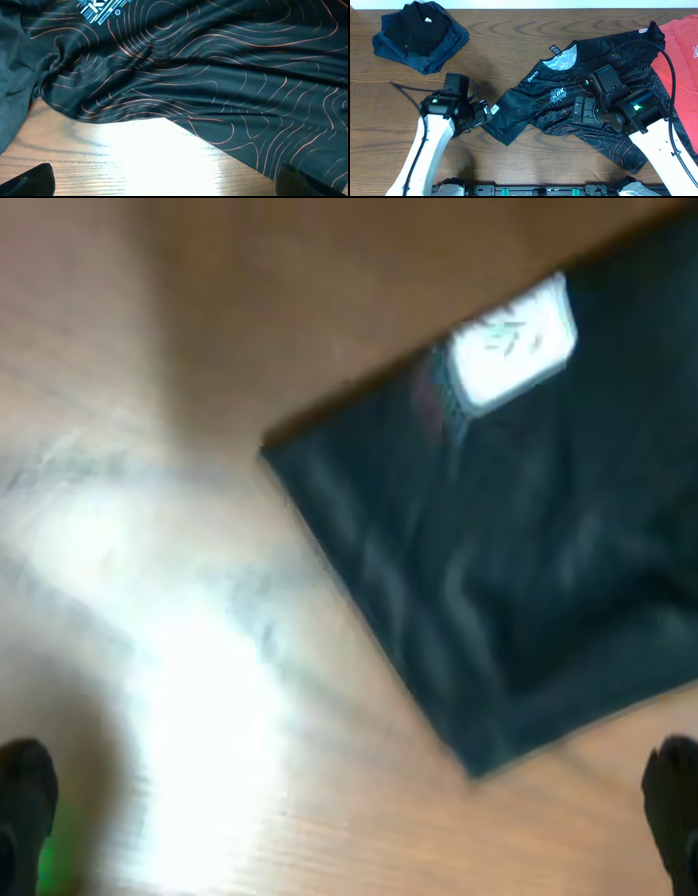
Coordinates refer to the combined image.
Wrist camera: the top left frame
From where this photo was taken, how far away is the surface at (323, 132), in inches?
11.8 inches.

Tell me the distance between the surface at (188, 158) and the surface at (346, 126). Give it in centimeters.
20.5 centimeters.

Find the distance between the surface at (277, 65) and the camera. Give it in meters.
0.283 meters.

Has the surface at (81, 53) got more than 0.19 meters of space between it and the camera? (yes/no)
Yes.

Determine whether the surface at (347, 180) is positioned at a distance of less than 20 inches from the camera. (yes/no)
Yes.

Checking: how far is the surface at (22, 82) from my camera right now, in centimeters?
29.3 centimeters.

